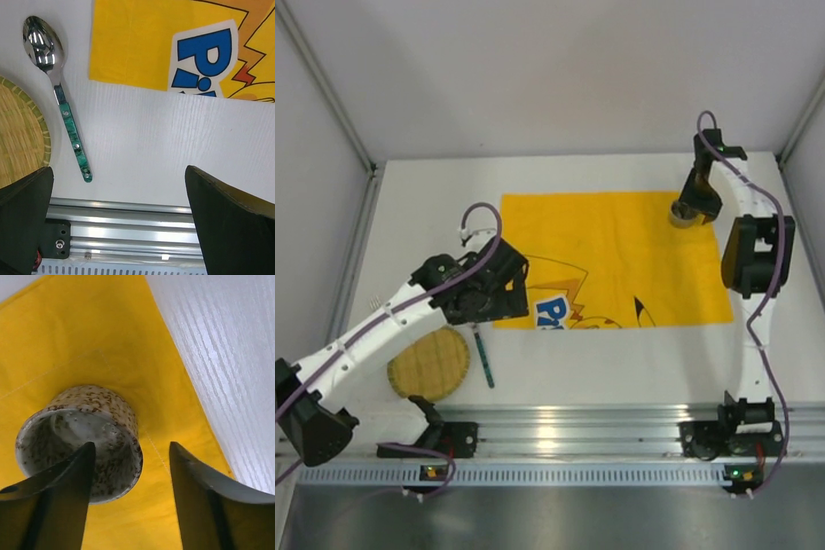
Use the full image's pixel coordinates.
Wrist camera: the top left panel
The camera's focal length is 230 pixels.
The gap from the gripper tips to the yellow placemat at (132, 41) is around 18.1 centimeters.
